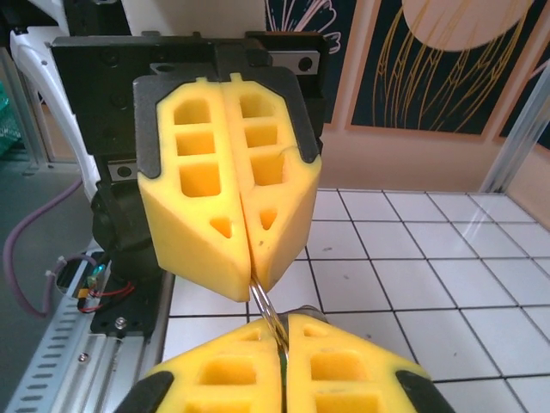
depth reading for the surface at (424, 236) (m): 0.610
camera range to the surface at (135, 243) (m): 0.377
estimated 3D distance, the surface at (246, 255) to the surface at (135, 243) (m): 0.332
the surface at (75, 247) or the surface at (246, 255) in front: surface at (246, 255)
